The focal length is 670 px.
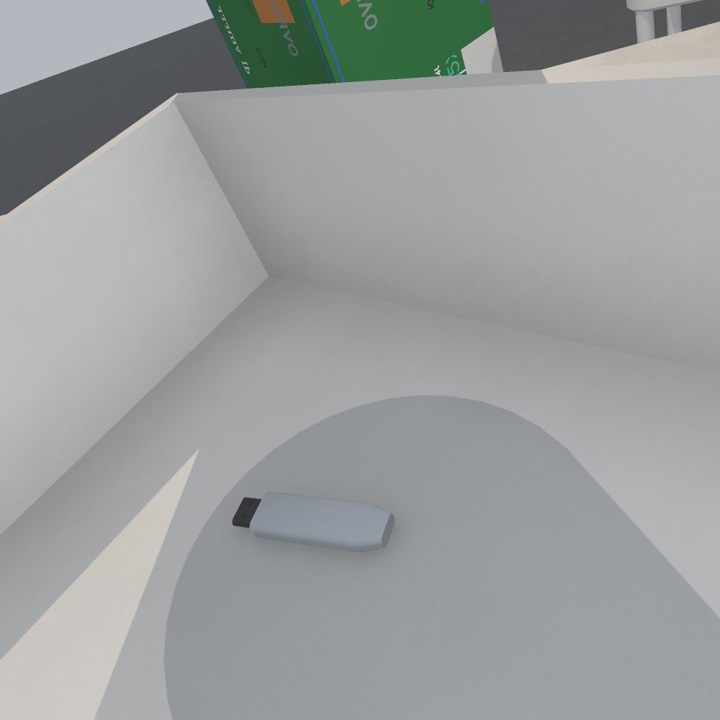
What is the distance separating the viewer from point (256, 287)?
10.16 inches

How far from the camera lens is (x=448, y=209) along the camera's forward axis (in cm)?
17.4

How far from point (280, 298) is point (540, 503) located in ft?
0.433

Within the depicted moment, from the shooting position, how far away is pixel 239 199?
0.768 ft

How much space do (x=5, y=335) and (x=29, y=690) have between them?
0.312ft

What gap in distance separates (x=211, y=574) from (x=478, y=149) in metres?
0.121

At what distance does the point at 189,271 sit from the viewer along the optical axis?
234 millimetres

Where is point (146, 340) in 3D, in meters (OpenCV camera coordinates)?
(-0.073, -0.007, 0.228)

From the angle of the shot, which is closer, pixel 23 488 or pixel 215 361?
pixel 23 488

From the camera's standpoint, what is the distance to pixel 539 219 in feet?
0.517

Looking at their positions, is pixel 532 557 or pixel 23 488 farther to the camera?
pixel 23 488

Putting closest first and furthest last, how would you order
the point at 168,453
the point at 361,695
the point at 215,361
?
the point at 361,695 < the point at 168,453 < the point at 215,361

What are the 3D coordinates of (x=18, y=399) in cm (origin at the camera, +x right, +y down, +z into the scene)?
(-10.2, 1.2, 20.0)

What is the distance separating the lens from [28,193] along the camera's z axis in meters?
3.100

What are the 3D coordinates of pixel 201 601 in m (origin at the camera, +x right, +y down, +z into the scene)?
(-0.038, 0.058, 0.161)

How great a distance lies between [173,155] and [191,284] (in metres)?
0.044

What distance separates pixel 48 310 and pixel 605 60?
0.842ft

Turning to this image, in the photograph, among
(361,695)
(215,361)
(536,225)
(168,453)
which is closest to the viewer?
(361,695)

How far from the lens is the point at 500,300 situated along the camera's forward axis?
187 mm

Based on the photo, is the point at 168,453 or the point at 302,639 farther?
the point at 168,453

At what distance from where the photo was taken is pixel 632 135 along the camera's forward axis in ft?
0.422

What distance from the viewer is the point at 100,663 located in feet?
0.521

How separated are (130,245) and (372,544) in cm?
12.7
